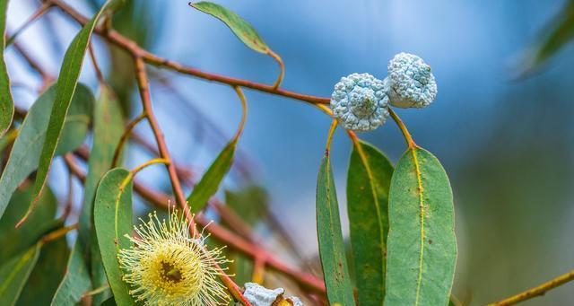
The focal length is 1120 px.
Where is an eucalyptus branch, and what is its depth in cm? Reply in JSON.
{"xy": [221, 234], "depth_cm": 52.8}
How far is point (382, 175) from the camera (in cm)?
44.8
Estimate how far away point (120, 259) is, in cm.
37.8
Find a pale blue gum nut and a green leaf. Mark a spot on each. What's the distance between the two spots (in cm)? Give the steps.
Pale blue gum nut: at (360, 102), depth ≈ 37.9 cm
Green leaf: at (212, 178), depth ≈ 45.2 cm
Offset across the image ≈ 6.1 cm
Depth offset = 45.2 - 37.9 = 7.3 cm
Straight-line distance = sqrt(offset across the image^2 + depth offset^2) = sqrt(6.1^2 + 7.3^2) = 9.5 cm
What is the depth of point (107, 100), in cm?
49.9
